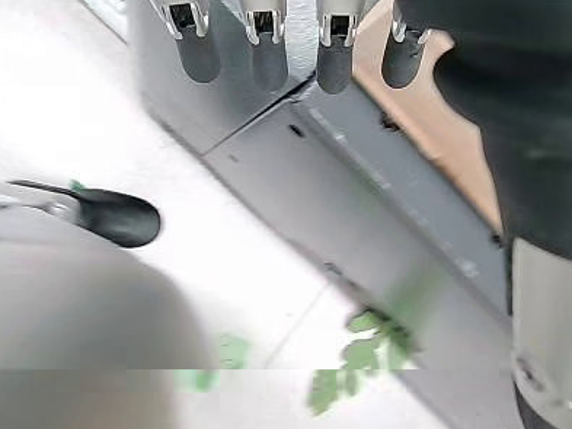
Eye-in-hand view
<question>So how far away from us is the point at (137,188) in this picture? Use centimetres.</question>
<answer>62 cm.</answer>
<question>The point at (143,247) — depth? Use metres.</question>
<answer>0.63 m.</answer>
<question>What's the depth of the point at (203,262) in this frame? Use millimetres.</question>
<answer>649 mm.</answer>
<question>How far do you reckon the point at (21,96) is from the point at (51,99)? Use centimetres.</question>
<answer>3 cm.</answer>
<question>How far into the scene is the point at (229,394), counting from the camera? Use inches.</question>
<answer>26 in.</answer>
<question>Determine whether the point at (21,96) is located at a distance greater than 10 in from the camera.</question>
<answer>Yes.</answer>
